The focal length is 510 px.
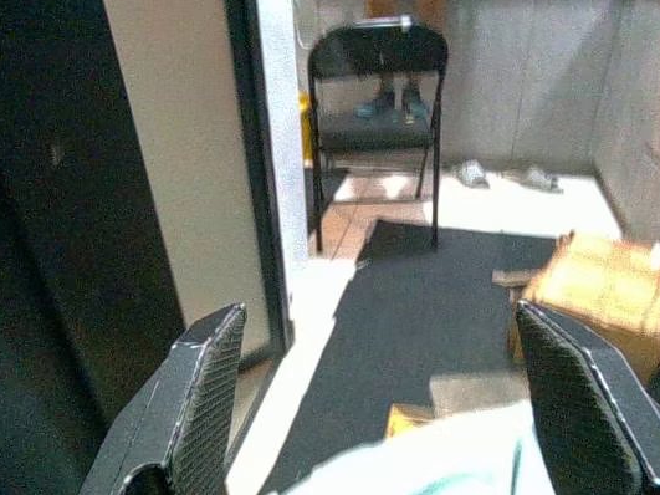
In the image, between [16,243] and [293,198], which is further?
[293,198]

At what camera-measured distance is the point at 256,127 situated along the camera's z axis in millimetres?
986

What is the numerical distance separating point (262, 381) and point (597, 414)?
3.828ft

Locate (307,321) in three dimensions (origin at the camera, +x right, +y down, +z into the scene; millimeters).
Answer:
(-60, 202, 1366)

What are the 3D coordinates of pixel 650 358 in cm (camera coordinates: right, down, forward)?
(64.2, 22.4, 102.1)

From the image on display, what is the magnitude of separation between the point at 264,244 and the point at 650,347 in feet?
2.656

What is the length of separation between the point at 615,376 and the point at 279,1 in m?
1.064

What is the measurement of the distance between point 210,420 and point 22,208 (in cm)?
17.9

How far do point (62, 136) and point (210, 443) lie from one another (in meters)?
0.203

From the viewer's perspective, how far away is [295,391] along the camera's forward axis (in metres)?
1.159

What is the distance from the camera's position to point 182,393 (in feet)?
0.257

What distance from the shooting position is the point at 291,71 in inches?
43.73

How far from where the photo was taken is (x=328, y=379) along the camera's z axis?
1185 mm

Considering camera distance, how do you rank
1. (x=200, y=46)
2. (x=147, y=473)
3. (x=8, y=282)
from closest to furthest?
(x=147, y=473)
(x=8, y=282)
(x=200, y=46)

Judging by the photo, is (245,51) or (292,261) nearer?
(245,51)

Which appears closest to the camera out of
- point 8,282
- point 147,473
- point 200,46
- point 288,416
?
point 147,473

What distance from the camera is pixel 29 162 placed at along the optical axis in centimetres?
21.8

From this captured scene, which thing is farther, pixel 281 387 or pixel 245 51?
pixel 281 387

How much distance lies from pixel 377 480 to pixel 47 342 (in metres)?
0.184

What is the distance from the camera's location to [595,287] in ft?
3.722

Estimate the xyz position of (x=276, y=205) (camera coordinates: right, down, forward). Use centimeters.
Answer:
(-11.4, -8.8, 109.4)

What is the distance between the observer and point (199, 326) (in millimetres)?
98

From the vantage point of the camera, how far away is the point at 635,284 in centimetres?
112.9
